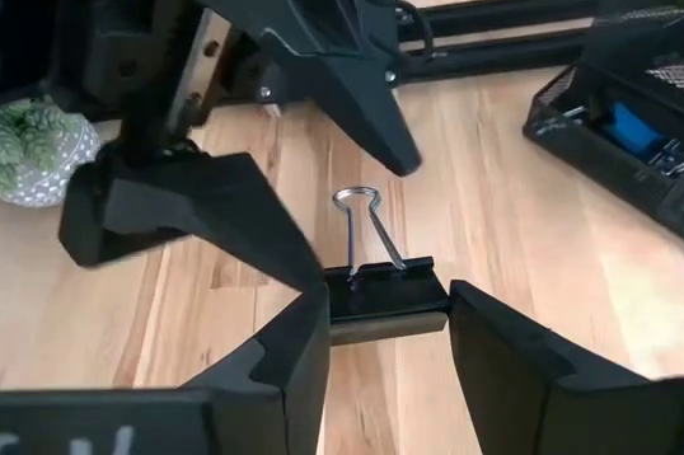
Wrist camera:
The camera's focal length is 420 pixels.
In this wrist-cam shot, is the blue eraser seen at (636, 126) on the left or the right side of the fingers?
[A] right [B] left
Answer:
[A] right
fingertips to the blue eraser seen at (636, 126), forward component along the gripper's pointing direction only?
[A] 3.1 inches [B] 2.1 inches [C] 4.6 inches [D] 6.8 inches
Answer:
[D] 6.8 inches
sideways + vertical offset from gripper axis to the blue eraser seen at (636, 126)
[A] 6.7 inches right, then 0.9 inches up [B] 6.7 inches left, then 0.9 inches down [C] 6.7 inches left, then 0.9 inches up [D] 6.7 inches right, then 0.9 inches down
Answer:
[A] 6.7 inches right, then 0.9 inches up
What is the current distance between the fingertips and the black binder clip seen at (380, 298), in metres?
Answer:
0.003 metres
